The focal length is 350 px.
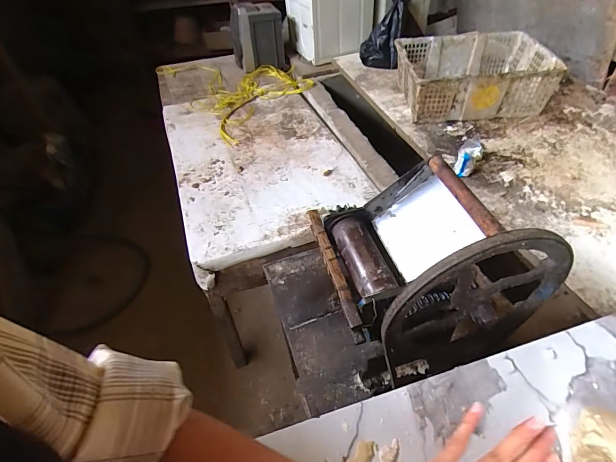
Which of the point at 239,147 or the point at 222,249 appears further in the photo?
the point at 239,147

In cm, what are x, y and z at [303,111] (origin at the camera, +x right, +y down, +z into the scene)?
(-1.8, -47.2, 137.6)

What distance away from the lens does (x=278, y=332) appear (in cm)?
134.2

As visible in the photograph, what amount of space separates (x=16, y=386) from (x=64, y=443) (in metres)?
0.050

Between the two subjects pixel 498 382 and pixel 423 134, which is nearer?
pixel 498 382

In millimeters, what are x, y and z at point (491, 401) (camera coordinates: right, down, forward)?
(200, 185, 393)

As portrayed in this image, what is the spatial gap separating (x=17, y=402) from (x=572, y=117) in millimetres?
1474

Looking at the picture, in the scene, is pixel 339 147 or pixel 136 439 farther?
pixel 339 147

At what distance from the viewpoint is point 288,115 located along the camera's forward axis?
1350mm

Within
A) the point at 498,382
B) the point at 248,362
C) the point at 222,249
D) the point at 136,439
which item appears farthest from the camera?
the point at 248,362

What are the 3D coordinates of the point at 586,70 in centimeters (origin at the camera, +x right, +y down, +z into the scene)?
(105.1, -60.6, 129.1)

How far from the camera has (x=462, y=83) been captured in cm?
107.0

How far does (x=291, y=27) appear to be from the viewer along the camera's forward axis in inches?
68.81

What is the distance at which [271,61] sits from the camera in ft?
5.821

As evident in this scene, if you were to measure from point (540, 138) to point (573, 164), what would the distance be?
13.4 cm

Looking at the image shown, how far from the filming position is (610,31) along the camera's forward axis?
3.883 ft

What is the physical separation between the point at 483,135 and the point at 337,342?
83.3cm

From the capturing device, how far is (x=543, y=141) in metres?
1.063

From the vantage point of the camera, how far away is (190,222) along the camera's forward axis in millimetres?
970

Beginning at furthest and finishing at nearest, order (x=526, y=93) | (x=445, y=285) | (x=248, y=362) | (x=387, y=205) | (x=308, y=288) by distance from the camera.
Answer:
(x=248, y=362), (x=526, y=93), (x=308, y=288), (x=387, y=205), (x=445, y=285)

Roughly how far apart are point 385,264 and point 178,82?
1517 millimetres

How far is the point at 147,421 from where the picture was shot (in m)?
0.271

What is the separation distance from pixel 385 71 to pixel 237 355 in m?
1.232
